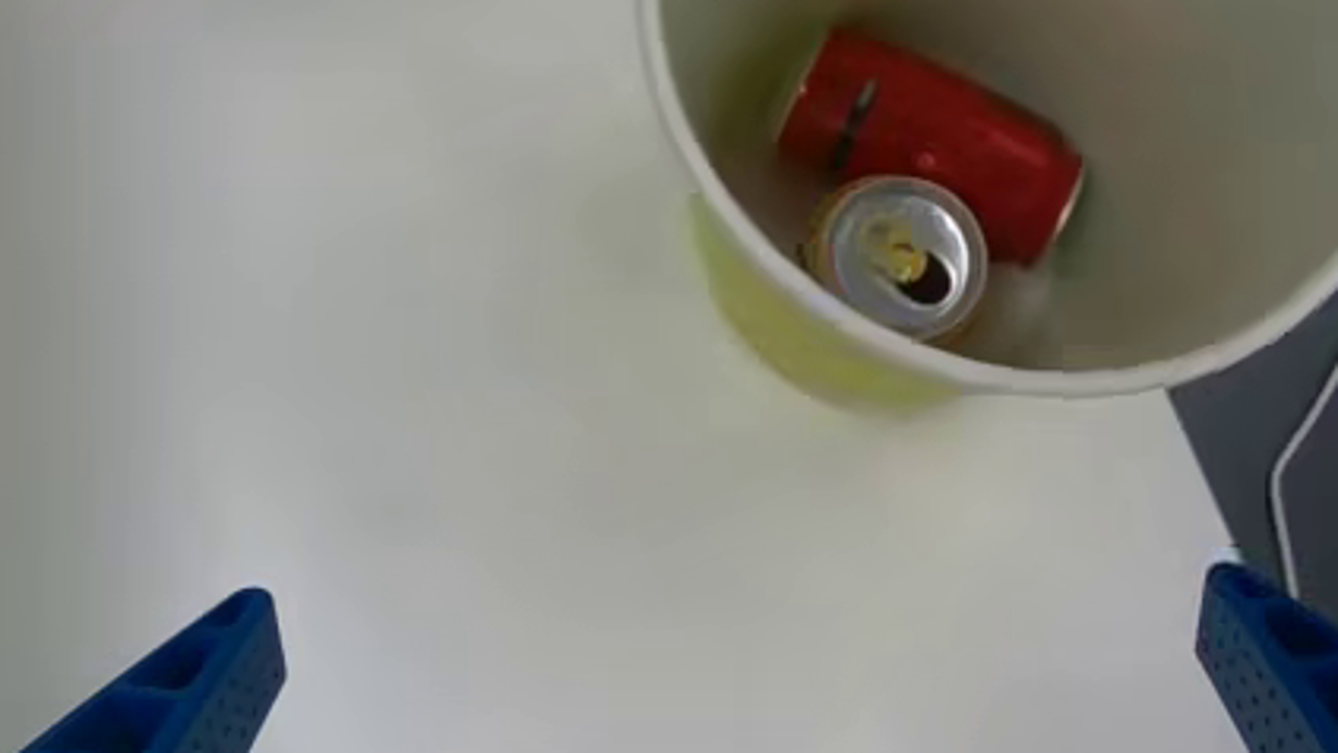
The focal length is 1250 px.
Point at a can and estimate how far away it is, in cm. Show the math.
Position in the image: (855, 105)
Edge pixels: (802, 80), (1071, 214)
Size in the image = √((1071 − 802)² + (214 − 80)²) = 301 px
Physical size ≈ 12.1 cm
Distance = focal length × physical size / size in the image = 1250 × 12.1 / 301 = 50.2 cm
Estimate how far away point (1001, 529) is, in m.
0.511
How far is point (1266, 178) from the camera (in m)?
0.384
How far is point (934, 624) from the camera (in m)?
0.500
